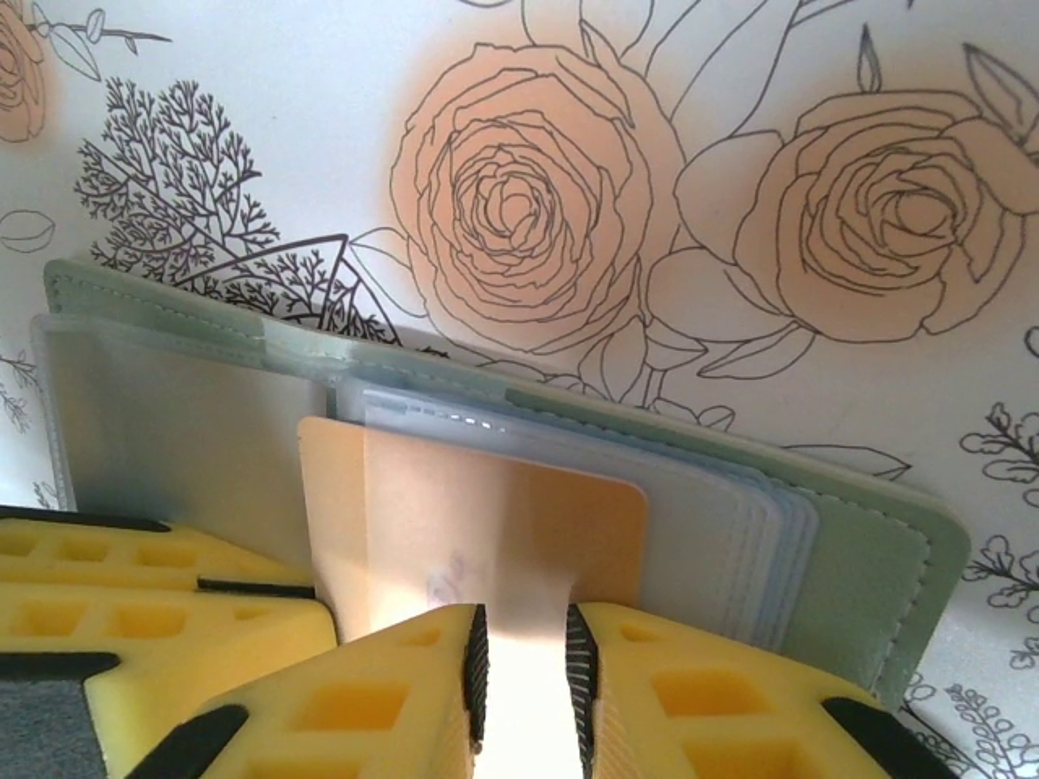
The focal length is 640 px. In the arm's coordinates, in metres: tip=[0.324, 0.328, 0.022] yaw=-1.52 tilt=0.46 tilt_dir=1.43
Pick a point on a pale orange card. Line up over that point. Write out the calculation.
Pale orange card: pixel (489, 505)
Going straight down, the gripper lands at: (536, 623)
Error right in the image ≈ -0.007 m
Error up in the image ≈ 0.019 m
Image right, in the arm's axes = (cos(yaw), sin(yaw)) = (cos(-1.52), sin(-1.52)) = (0.051, -0.999)
Image up, in the arm's axes = (-sin(yaw), cos(yaw)) = (0.999, 0.051)
Move = error right · image right + error up · image up = -0.007 · (0.051, -0.999) + 0.019 · (0.999, 0.051) = (0.019, 0.008) m
Target = tip + move = (0.324, 0.328) + (0.019, 0.008) = (0.343, 0.336) m
Length of the move = √(0.019² + 0.008²) = 0.021 m
Lined up already (within 0.02 m)? 0.021 ≥ 0.02, so no
